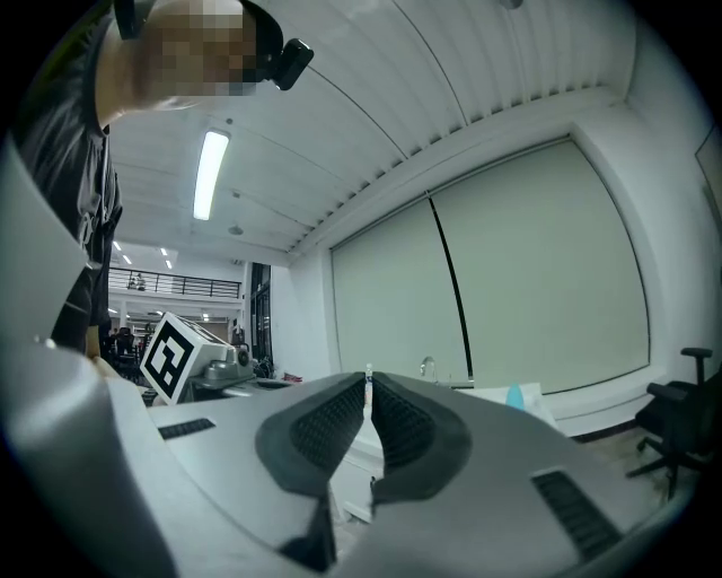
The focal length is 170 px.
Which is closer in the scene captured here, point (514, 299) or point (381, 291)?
point (514, 299)

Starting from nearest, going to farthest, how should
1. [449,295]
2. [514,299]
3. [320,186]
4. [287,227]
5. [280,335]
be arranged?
[514,299]
[449,295]
[320,186]
[287,227]
[280,335]

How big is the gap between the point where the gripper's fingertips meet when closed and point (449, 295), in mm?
1694

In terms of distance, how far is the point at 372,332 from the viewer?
2.14 metres

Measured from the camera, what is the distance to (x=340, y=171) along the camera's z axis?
1768 mm

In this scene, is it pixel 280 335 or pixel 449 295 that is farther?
pixel 280 335

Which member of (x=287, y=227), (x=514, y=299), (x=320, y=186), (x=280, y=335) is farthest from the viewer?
(x=280, y=335)

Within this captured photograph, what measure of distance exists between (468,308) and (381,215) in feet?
5.21

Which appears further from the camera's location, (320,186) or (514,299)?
(320,186)

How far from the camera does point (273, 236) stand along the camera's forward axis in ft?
9.00

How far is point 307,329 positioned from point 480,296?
2527 millimetres

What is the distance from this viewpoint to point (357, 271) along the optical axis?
7.968 feet

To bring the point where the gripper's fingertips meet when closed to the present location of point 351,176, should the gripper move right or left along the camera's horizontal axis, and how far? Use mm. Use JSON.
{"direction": "left", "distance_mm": 152}

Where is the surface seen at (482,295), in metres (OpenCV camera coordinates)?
(1.066, 0.055, 1.369)

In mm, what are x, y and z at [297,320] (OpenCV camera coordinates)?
(-1245, 574, 3022)

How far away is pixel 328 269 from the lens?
2.78 m

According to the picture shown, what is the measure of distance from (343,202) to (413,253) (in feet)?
4.18

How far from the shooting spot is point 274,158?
1410 millimetres

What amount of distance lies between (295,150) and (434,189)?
1578mm

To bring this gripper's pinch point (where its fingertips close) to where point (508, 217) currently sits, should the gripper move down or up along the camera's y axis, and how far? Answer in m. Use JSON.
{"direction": "up", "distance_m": 0.716}

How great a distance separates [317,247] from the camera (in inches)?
111.57

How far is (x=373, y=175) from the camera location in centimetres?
190.0

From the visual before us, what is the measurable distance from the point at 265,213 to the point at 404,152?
2024 mm

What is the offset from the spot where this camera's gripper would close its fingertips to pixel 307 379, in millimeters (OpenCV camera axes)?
(-973, 1509, 2553)

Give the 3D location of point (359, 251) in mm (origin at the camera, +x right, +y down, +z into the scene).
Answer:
(-73, -552, 2444)

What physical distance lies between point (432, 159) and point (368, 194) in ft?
2.87

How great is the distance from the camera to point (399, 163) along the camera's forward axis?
1.74 metres
